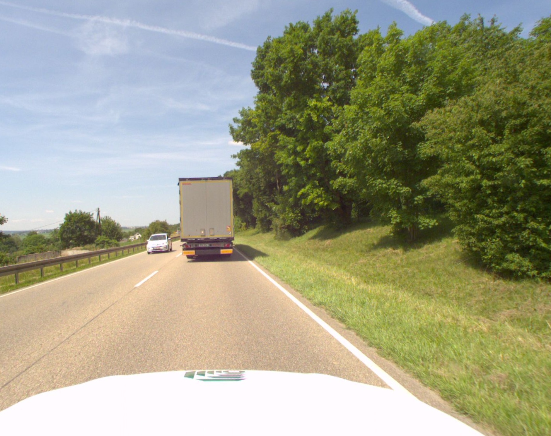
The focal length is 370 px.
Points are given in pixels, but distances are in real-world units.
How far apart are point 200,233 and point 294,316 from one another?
36.0 feet

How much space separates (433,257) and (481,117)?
5976mm

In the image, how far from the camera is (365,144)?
16876 millimetres

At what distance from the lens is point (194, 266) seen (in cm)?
1519

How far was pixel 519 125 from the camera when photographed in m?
9.91

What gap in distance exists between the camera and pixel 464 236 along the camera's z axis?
11830mm

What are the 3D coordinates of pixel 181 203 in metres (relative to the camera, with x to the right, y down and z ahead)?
(-4.30, -0.64, 16.45)

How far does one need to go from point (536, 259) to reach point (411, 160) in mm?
7771

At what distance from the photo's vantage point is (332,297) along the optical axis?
25.1 ft

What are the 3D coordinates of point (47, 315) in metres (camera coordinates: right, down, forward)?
(-4.45, 1.88, 6.59)

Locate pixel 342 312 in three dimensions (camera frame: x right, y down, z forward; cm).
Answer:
(105, 155, 649)

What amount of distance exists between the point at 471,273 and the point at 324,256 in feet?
29.2

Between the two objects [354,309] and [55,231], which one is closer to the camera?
[354,309]

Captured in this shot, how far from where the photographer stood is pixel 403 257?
15.6 meters

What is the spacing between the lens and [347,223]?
96.8ft

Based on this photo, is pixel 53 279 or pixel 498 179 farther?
pixel 53 279

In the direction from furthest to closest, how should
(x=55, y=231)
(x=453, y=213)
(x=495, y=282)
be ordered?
(x=55, y=231)
(x=453, y=213)
(x=495, y=282)

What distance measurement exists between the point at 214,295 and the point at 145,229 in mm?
63740

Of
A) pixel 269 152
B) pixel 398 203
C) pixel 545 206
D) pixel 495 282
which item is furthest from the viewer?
pixel 269 152

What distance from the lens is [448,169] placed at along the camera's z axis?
1194 cm

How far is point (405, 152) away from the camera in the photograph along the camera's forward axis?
16167mm

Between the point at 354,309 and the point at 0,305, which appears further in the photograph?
the point at 0,305

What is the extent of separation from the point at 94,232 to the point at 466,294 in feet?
231
